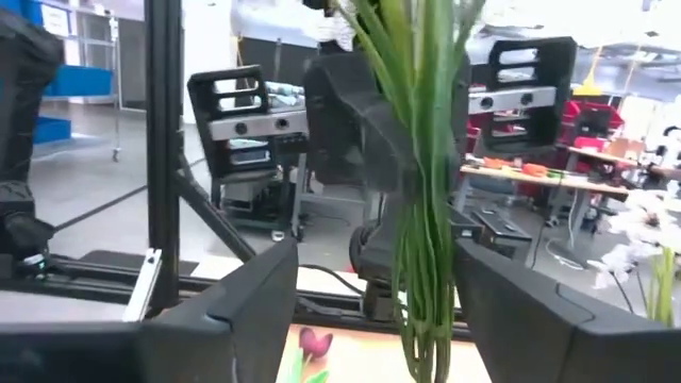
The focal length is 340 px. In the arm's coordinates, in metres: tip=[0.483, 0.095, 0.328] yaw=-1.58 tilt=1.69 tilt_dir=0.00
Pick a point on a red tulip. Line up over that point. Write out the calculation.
Red tulip: pixel (315, 346)
Going straight down, the gripper lands at: (375, 251)
Offset right in the picture: about -0.021 m
Offset up in the picture: about 0.324 m, ignoring height (the point only appears below the landing spot because of the viewpoint)
Picture right, in the arm's axes = (cos(yaw), sin(yaw)) = (cos(-1.58), sin(-1.58)) = (-0.009, -1.000)
Picture up, in the arm's axes = (-sin(yaw), cos(yaw)) = (1.000, -0.009)
Move = offset right * picture right + offset up * picture up = -0.021 * (-0.009, -1.000) + 0.324 * (1.000, -0.009) = (0.324, 0.018) m
Goal = tip + move = (0.483, 0.095) + (0.324, 0.018) = (0.807, 0.113) m
Length of the move = sqrt(0.324^2 + 0.018^2) = 0.324 m
Lined up already (within 0.02 m)? 0.324 >= 0.02, so no
